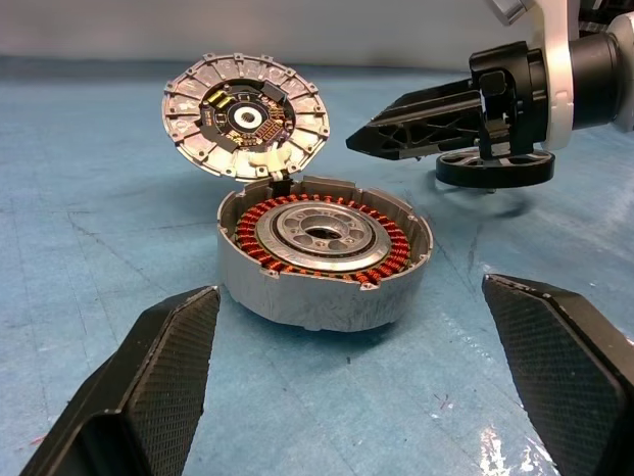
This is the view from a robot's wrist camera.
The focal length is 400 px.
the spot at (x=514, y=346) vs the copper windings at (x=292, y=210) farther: the copper windings at (x=292, y=210)
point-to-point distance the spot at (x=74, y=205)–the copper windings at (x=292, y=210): 13 cm
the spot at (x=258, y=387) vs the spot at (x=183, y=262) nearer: the spot at (x=258, y=387)
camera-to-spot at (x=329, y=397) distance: 14 cm
